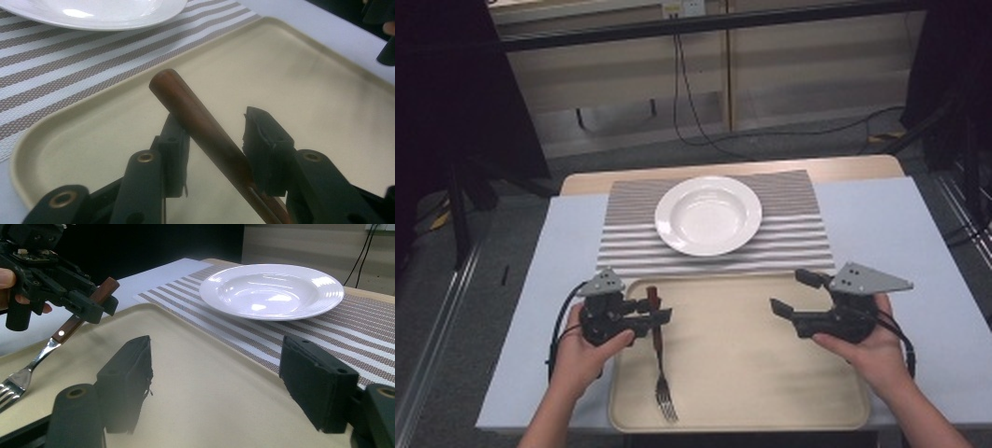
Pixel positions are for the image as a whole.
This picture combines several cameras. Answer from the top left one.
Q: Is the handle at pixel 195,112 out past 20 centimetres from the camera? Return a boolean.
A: false
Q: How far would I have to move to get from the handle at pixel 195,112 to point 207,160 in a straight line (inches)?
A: 3.2 inches
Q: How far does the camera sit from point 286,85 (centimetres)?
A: 24.2 centimetres
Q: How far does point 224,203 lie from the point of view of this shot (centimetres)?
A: 13.8 centimetres
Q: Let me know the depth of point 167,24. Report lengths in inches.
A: 10.4 inches
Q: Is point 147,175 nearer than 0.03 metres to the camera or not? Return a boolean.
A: false
